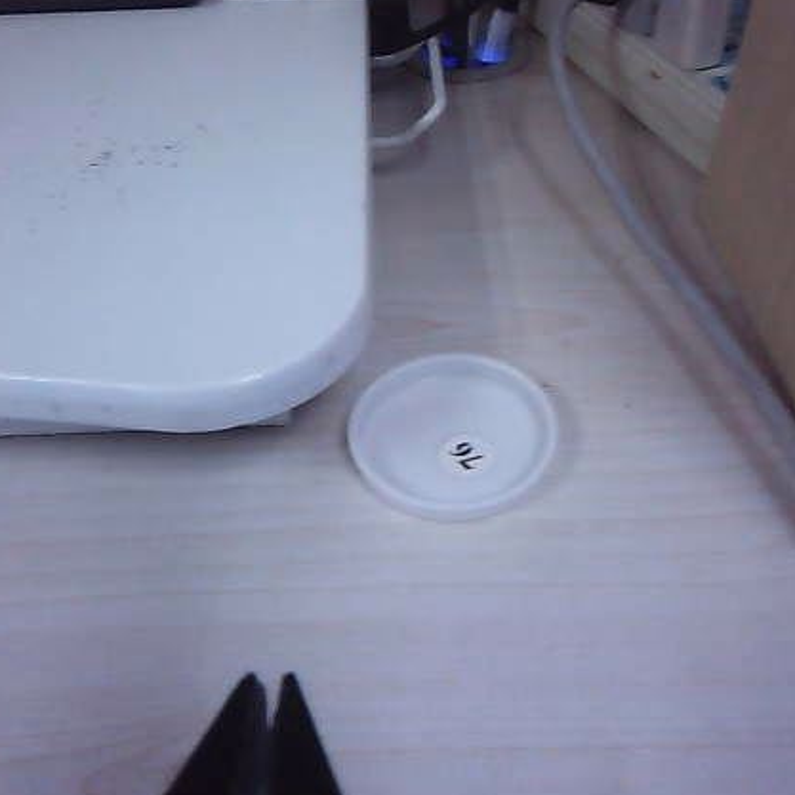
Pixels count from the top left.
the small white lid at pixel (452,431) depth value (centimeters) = 29.1
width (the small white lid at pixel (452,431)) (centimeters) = 6.7
